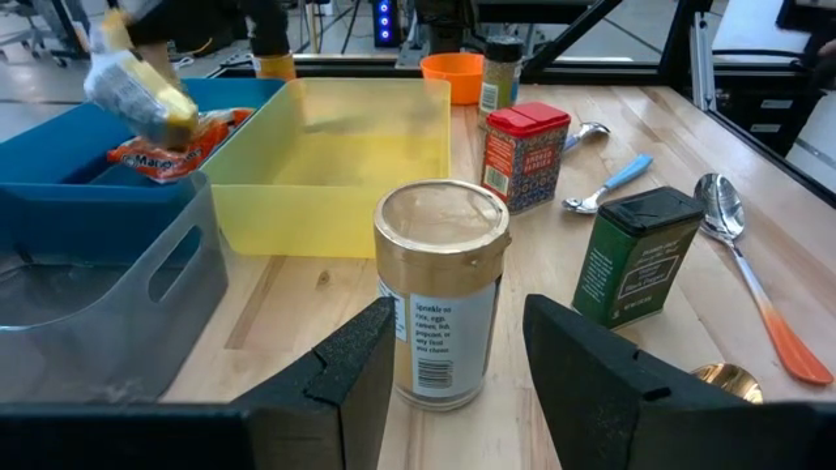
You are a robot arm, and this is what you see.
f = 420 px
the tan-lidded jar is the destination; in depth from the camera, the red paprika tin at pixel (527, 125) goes closer
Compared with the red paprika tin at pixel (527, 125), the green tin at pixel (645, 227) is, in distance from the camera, closer.
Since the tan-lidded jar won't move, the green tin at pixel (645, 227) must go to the left in the image to meet it.
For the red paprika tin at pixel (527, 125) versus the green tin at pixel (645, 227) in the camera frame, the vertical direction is up.
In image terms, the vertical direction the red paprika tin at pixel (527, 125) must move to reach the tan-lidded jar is down.
